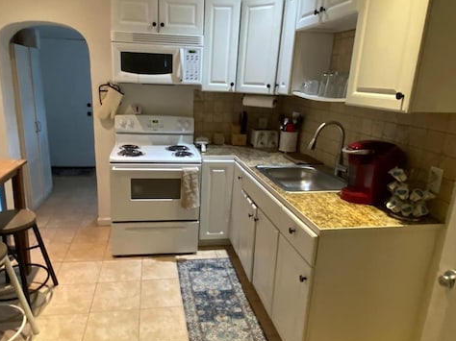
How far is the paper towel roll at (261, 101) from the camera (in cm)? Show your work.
Endpoints: (242, 100), (276, 102)
Physical size ≈ 30.9 cm
Apparent size = √((276 − 242)² + (102 − 100)²) = 34 px
Focal length ≈ 330 px
Depth = focal length × physical size / apparent size = 330 × 30.9 / 34 = 299.9 cm
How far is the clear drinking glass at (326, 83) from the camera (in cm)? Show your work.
Endpoints: (328, 71), (323, 97)
Physical size ≈ 17.0 cm
Apparent size = √((328 − 323)² + (97 − 71)²) = 26 px
Depth = focal length × physical size / apparent size = 330 × 17.0 / 26 = 215.8 cm
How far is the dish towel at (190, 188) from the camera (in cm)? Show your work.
Endpoints: (190, 169), (190, 209)
Physical size ≈ 33.0 cm
Apparent size = 209 − 169 = 40 px
Depth = focal length × physical size / apparent size = 330 × 33.0 / 40 = 272.2 cm
